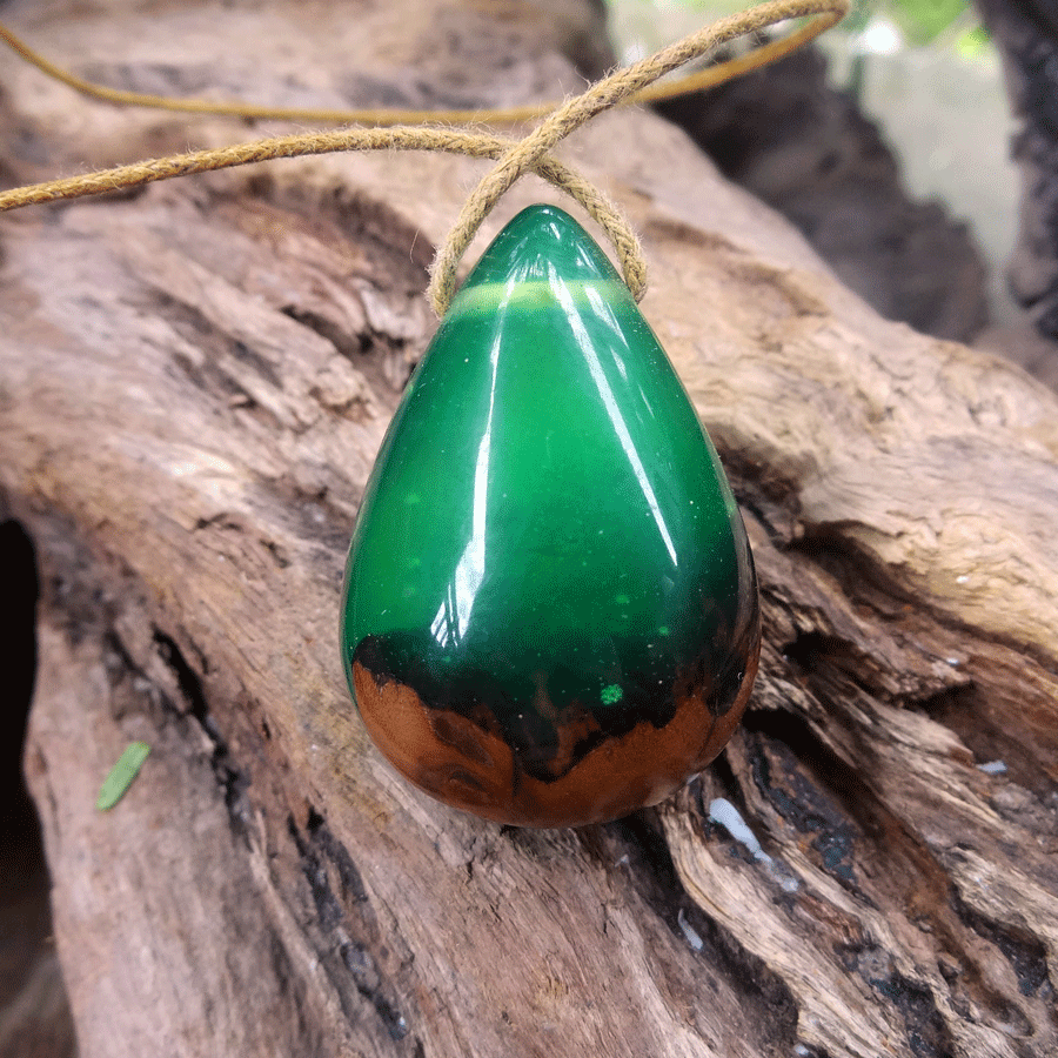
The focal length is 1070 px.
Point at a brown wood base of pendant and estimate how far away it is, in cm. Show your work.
Location: (522, 794)
Opposite edges: (377, 744), (709, 758)
Size in pixels = √((709 − 377)² + (758 − 744)²) = 332 px
Physical size ≈ 2.2 cm
Depth = focal length × physical size / size in pixels = 1070 × 2.2 / 332 = 7.1 cm
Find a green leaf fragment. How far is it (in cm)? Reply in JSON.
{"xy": [121, 776], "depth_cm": 9.4}
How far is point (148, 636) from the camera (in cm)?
9.8
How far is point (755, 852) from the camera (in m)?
0.078
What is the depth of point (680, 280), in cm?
10.9
